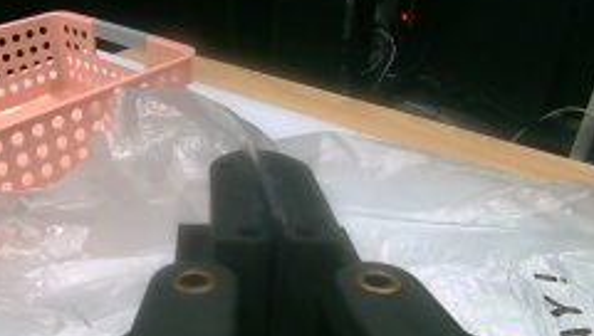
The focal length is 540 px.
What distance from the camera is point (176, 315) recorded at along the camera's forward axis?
63mm

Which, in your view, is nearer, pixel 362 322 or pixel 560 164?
pixel 362 322

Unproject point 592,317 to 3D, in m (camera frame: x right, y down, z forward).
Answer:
(0.144, 0.075, 0.290)

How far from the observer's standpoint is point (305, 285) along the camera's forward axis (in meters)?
0.080

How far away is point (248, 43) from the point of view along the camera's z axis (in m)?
1.773

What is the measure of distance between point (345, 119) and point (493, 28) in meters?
1.511

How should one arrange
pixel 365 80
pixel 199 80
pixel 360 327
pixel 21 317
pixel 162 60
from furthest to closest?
pixel 365 80 > pixel 199 80 > pixel 162 60 > pixel 21 317 > pixel 360 327

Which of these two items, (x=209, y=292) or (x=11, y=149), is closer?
(x=209, y=292)

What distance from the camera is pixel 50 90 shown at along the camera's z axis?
537 mm

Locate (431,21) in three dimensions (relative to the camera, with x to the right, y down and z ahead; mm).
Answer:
(485, -543, 2098)

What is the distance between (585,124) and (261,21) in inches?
38.95

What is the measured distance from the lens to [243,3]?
169.9cm

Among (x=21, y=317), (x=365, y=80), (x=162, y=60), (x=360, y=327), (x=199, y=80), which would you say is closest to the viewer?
(x=360, y=327)

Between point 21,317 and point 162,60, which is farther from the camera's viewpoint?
point 162,60

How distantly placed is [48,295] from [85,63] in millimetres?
296

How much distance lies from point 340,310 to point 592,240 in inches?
12.24

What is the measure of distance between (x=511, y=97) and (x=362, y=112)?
1449mm

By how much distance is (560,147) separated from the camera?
1.739 m

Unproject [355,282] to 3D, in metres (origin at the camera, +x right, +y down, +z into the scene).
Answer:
(0.007, 0.015, 0.073)

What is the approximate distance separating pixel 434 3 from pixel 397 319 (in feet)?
7.079

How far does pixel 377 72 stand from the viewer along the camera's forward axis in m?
2.102

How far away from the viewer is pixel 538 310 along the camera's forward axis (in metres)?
0.294

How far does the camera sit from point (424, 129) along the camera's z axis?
20.89 inches
